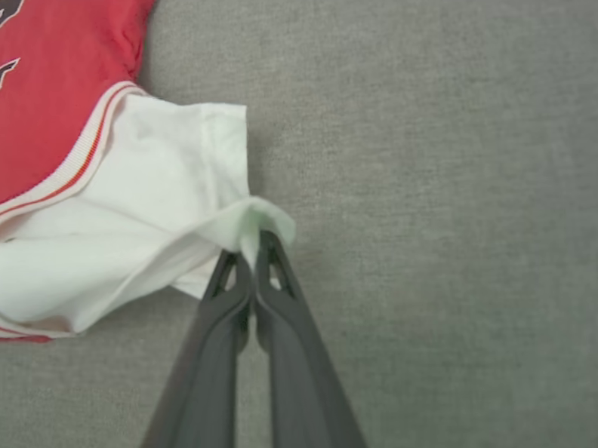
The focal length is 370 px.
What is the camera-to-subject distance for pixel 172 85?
0.597 ft

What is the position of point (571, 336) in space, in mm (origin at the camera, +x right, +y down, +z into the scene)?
(91, 38, 135)

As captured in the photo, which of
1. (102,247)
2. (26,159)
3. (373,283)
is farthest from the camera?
(26,159)

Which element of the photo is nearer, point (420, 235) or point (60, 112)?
point (420, 235)

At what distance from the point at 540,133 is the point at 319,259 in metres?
0.098

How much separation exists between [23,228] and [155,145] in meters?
0.065

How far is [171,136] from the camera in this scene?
0.150 meters

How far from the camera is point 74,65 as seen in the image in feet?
0.613

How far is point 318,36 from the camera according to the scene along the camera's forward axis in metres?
0.179

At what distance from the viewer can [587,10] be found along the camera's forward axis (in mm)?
169

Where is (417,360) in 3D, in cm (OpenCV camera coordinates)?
(4.2, 4.9, 13.9)

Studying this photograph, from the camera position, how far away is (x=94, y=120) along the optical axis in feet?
0.525

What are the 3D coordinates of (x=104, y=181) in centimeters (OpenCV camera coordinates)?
(-8.4, -1.9, 15.0)

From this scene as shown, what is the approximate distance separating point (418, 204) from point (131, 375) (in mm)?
138

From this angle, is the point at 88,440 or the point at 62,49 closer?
the point at 88,440

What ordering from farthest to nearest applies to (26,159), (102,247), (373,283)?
1. (26,159)
2. (373,283)
3. (102,247)

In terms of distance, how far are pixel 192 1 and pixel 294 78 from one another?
0.085 meters

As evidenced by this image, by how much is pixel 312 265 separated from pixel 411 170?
55mm

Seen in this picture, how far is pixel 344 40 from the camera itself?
177 mm

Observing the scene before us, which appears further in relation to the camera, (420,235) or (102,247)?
(420,235)

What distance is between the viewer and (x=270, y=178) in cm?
16.2

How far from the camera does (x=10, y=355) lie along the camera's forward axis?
160 millimetres

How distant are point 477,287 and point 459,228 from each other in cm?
2.3
